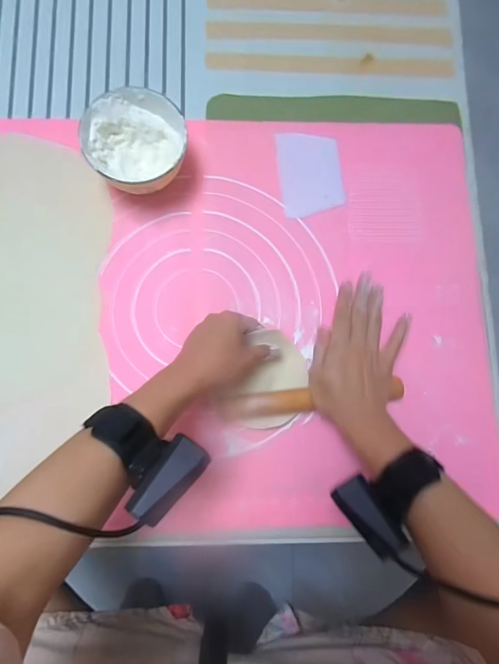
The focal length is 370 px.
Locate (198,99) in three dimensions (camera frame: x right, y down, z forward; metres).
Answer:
(-0.069, -0.309, 0.516)

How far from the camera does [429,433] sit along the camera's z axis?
17.14 inches

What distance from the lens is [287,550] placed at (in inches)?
32.09

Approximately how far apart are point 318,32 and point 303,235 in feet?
1.015

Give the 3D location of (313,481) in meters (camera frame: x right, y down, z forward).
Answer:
(0.073, 0.171, 0.416)

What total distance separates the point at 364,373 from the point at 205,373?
17.1 cm

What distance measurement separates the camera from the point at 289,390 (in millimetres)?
421

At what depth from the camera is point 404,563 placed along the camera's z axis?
304 millimetres

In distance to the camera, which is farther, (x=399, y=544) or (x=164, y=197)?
(x=164, y=197)

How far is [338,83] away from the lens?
1.817 ft

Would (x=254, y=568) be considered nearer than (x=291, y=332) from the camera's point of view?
No

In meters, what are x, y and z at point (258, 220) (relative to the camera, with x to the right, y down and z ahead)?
(0.011, -0.142, 0.486)

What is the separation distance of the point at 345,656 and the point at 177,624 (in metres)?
0.213

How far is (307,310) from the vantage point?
18.15 inches

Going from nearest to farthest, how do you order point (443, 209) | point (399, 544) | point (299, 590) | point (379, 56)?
point (399, 544) < point (443, 209) < point (379, 56) < point (299, 590)

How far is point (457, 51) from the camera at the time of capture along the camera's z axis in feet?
1.784

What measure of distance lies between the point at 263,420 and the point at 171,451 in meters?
0.153

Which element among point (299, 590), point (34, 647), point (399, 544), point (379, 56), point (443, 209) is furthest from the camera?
point (299, 590)

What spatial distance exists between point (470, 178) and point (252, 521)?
518 mm

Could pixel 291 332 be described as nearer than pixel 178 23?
Yes

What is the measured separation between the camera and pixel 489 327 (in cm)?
47.2

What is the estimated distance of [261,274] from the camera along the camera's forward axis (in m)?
0.470

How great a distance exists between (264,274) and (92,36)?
0.398m
